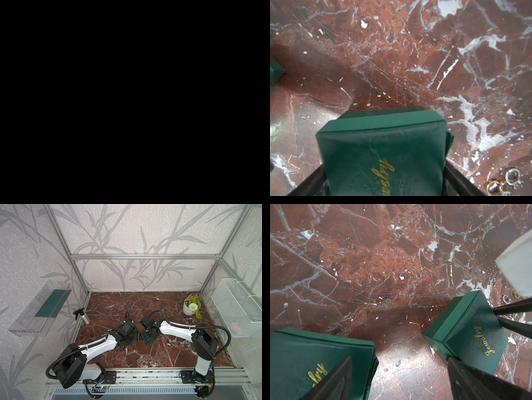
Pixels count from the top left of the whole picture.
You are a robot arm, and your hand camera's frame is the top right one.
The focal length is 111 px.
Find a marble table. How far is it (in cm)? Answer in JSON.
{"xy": [402, 59], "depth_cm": 11.0}
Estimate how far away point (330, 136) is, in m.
0.070
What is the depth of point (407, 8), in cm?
10.1
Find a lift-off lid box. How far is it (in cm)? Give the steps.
Location: (381, 146)
Edge pixels: (319, 151), (448, 151)
Span in pixels = 448 - 319 = 129 px
True span: about 8.6 cm
Depth = focal length * true span / span in pixels = 111 * 8.6 / 129 = 7.4 cm
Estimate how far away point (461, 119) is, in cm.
12.1
